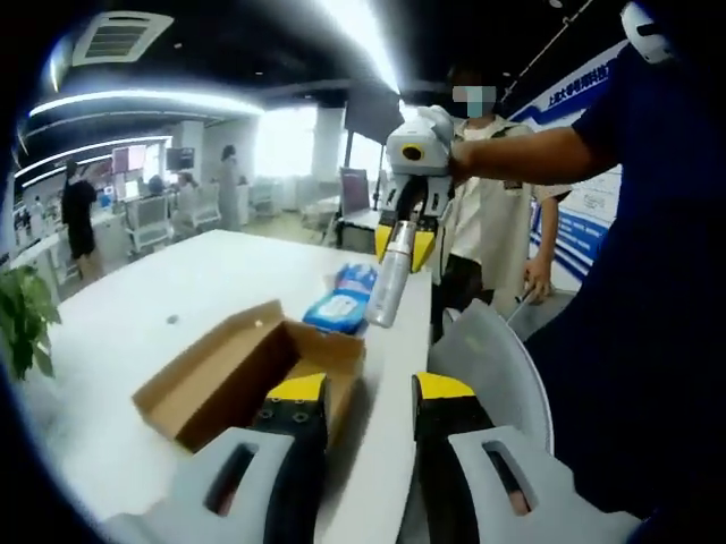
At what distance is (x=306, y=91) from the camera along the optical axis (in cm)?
348.2

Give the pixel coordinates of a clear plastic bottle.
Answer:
(389, 289)

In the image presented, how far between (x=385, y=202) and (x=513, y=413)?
0.32 m

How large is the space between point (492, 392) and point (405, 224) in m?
0.26

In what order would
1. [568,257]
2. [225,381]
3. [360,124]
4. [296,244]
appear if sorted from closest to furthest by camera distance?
[225,381]
[360,124]
[296,244]
[568,257]

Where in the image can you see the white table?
[148,296]

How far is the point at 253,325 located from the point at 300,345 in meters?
0.11

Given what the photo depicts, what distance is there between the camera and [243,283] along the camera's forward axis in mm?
658

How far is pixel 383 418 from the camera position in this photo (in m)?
0.33

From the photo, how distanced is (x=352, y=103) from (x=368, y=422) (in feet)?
3.26

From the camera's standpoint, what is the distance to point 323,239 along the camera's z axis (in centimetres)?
264.6

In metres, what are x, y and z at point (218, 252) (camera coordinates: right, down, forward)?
(-0.649, -0.075, 0.861)

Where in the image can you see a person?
(489, 204)

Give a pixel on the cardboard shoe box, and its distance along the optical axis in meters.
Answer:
(244, 368), 0.291 meters

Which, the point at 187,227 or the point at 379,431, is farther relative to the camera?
the point at 187,227

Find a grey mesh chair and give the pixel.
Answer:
[494, 364]

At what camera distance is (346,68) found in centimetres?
283.8

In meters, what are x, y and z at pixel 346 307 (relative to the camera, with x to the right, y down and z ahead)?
(-0.058, 0.087, 0.545)

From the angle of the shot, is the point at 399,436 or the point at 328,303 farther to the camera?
the point at 328,303

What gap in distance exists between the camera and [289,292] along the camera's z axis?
652 mm

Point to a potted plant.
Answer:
(23, 317)

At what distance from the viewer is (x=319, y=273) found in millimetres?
792

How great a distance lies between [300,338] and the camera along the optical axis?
404mm
